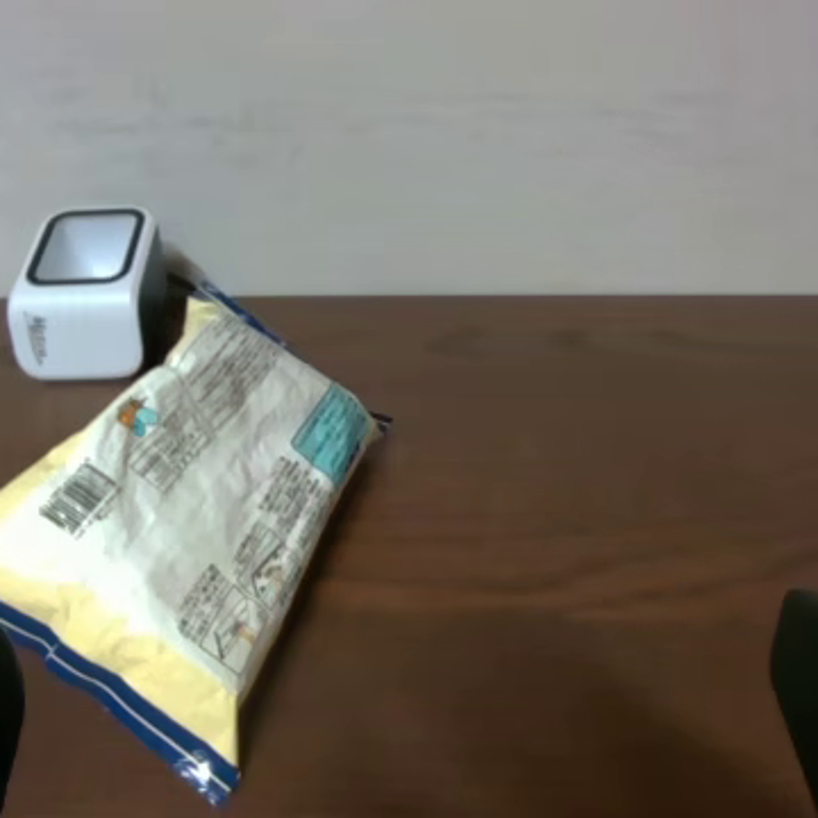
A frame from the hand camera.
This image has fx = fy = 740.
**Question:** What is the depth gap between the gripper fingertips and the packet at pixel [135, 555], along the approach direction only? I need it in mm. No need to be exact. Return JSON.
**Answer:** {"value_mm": 141}

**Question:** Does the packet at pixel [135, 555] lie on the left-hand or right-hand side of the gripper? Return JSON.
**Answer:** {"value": "left"}

